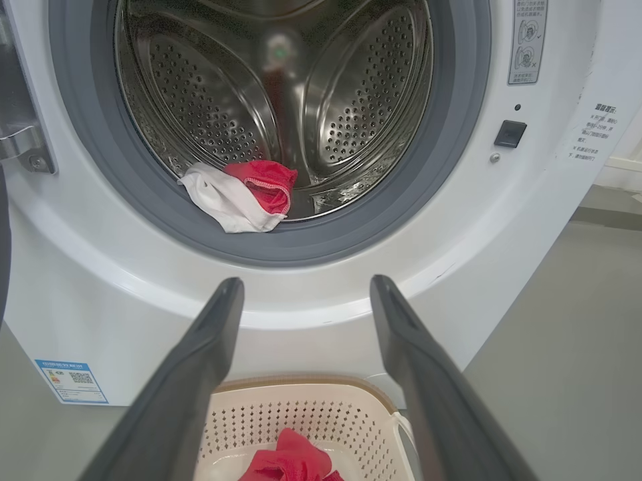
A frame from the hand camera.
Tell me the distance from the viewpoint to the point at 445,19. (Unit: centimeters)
The depth is 25.9cm.
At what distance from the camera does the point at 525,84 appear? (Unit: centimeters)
The depth is 28.4cm.
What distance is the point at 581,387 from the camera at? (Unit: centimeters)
Depth: 68.3cm.
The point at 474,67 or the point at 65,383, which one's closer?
Pretty sure it's the point at 474,67.
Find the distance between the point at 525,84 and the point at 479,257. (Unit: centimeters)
That's roughly 17.1cm.
